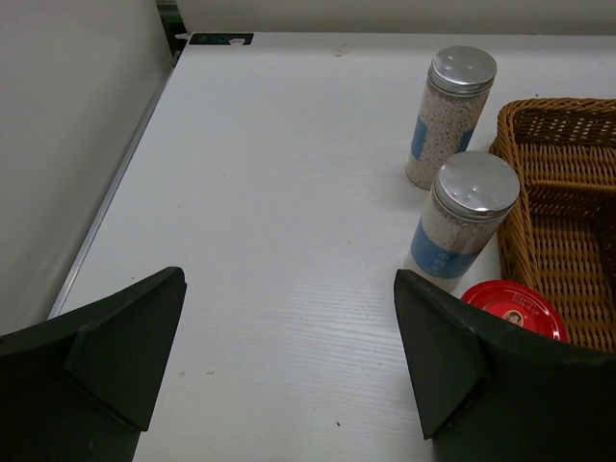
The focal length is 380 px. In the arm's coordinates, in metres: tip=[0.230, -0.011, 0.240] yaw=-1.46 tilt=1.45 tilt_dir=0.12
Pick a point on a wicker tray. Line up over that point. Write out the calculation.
Wicker tray: pixel (556, 236)
Spot straight below the gripper: (306, 388)
Offset right in the picture ≈ 0.267 m
Offset up in the picture ≈ 0.148 m
Picture right, in the arm's axes = (cos(yaw), sin(yaw)) = (cos(-1.46), sin(-1.46)) = (0.111, -0.994)
Picture up, in the arm's axes = (-sin(yaw), cos(yaw)) = (0.994, 0.111)
Move = offset right × picture right + offset up × picture up = 0.267 × (0.111, -0.994) + 0.148 × (0.994, 0.111) = (0.177, -0.249) m
Target = tip + move = (0.230, -0.011) + (0.177, -0.249) = (0.407, -0.260) m
Length of the move = √(0.177² + (-0.249)²) = 0.305 m
Lined up to begin with (within 0.02 m)? 0.305 ≥ 0.02, so no
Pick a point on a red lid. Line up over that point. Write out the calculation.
Red lid: pixel (510, 300)
Spot straight below the gripper: (306, 388)
Offset right in the picture ≈ 0.134 m
Offset up in the picture ≈ 0.027 m
Picture right, in the arm's axes = (cos(yaw), sin(yaw)) = (cos(-1.46), sin(-1.46)) = (0.111, -0.994)
Picture up, in the arm's axes = (-sin(yaw), cos(yaw)) = (0.994, 0.111)
Move = offset right × picture right + offset up × picture up = 0.134 × (0.111, -0.994) + 0.027 × (0.994, 0.111) = (0.042, -0.130) m
Target = tip + move = (0.230, -0.011) + (0.042, -0.130) = (0.272, -0.141) m
Length of the move = √(0.042² + (-0.130)²) = 0.137 m
Lined up to begin with (within 0.02 m)? 0.137 ≥ 0.02, so no
